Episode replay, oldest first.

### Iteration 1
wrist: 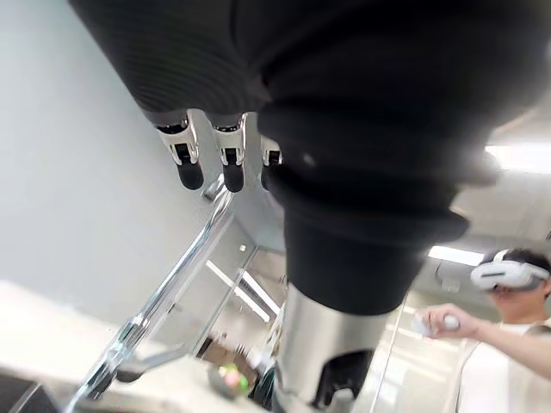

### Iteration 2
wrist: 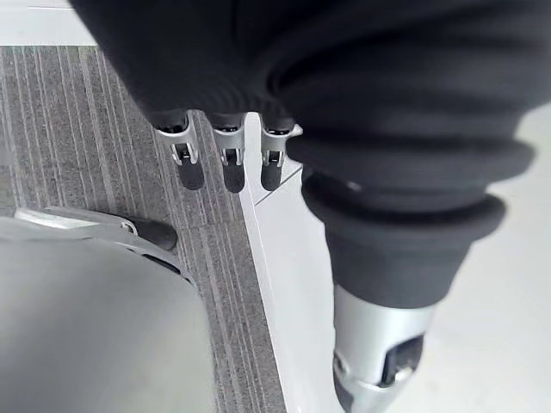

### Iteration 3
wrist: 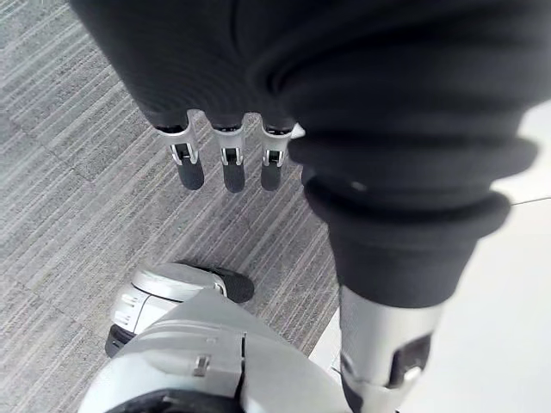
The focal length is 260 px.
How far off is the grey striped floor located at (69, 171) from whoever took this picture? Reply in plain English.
Seen from the camera, the grey striped floor located at (69, 171) lies at a depth of 498 millimetres.

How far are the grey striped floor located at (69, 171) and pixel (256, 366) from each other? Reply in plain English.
The direct distance between the grey striped floor located at (69, 171) and pixel (256, 366) works out to 563 millimetres.

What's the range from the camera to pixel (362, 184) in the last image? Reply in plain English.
The camera sees pixel (362, 184) in the last image at a depth of 61 millimetres.

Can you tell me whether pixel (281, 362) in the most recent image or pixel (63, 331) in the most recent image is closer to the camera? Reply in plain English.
Between pixel (281, 362) in the most recent image and pixel (63, 331) in the most recent image, the one more in the foreground is pixel (281, 362) in the most recent image.

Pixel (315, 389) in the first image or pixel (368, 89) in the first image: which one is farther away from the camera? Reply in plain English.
From the camera's viewpoint, the farther of pixel (315, 389) in the first image and pixel (368, 89) in the first image is pixel (315, 389) in the first image.

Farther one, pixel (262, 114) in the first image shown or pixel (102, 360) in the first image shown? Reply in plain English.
Of pixel (262, 114) in the first image shown and pixel (102, 360) in the first image shown, the camera is farther from pixel (102, 360) in the first image shown.

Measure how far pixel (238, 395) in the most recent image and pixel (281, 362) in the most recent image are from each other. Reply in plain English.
The straight-line distance between pixel (238, 395) in the most recent image and pixel (281, 362) in the most recent image is 28 millimetres.

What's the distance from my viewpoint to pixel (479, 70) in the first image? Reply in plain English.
The distance from the camera to pixel (479, 70) in the first image is 52 millimetres.

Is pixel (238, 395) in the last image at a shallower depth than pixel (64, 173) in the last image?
yep

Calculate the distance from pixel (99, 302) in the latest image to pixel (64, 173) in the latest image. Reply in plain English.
Going straight from pixel (99, 302) in the latest image to pixel (64, 173) in the latest image covers 253 millimetres.

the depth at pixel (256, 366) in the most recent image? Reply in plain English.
Along the camera's viewing axis, pixel (256, 366) in the most recent image is 126 millimetres out.

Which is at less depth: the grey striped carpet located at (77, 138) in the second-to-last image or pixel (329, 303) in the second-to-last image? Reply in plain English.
Depth-wise, of the grey striped carpet located at (77, 138) in the second-to-last image and pixel (329, 303) in the second-to-last image, the nearer is pixel (329, 303) in the second-to-last image.

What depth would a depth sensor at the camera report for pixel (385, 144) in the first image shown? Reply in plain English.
Along the camera's viewing axis, pixel (385, 144) in the first image shown is 56 millimetres out.

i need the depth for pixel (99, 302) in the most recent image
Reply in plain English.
The distance from the camera to pixel (99, 302) in the most recent image is 490 millimetres.

